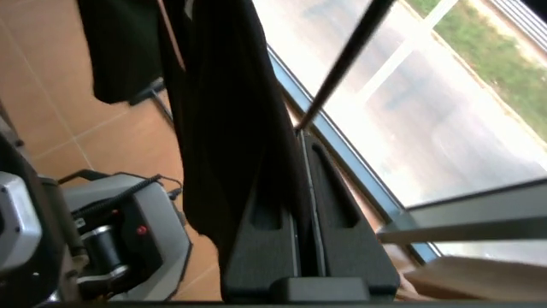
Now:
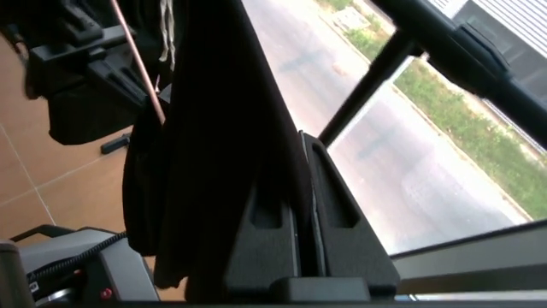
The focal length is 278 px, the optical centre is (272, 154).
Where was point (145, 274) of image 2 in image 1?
[174, 214]
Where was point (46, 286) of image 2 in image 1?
[92, 221]
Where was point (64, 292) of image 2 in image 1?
[106, 227]
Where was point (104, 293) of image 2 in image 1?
[139, 229]
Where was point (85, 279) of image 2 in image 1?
[122, 217]
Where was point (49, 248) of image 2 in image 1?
[89, 190]
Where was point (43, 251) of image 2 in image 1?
[84, 192]
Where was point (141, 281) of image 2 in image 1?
[171, 221]
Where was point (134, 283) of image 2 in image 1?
[165, 222]
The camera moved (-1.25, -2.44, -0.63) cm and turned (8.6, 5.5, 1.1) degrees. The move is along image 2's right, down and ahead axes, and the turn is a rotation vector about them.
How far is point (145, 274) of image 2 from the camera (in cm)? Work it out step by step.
In image 1: (174, 214)
Lens distortion: small
Corrected for the turn = (174, 214) rotated by (-8.6, -5.5, -1.1) degrees = (139, 265)
Shift in y = 265 − 274 = -9 px, too small to triangulate
Depth by eye ≈ 84.7 cm
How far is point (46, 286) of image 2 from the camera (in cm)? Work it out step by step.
In image 1: (92, 221)
Lens distortion: small
Corrected for the turn = (92, 221) rotated by (-8.6, -5.5, -1.1) degrees = (42, 278)
Shift in y = 278 − 286 = -8 px, too small to triangulate
Depth by eye ≈ 82.9 cm
